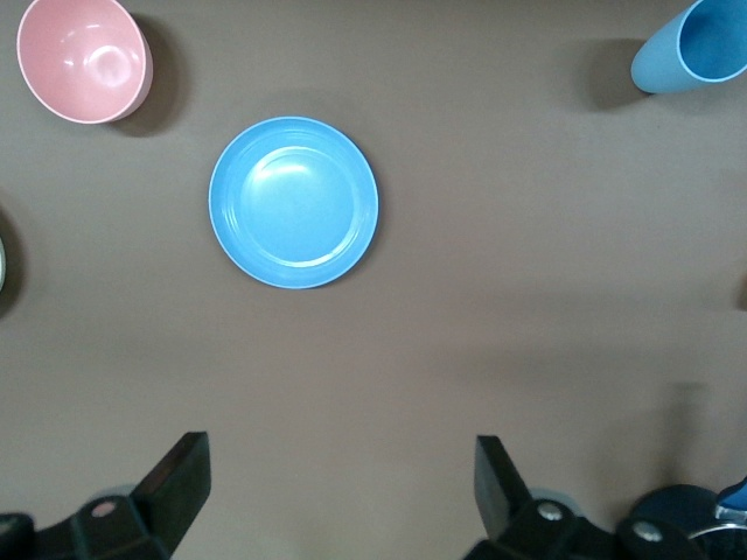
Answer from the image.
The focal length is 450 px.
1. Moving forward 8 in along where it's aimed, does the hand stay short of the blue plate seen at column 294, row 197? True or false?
true
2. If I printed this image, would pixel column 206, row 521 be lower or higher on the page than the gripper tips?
Pixel column 206, row 521 is lower in the image.
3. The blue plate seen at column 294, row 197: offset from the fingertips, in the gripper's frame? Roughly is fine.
It's 8 cm left, 12 cm up and 40 cm forward.
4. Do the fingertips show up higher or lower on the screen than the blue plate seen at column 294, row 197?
The fingertips are lower in the photo.
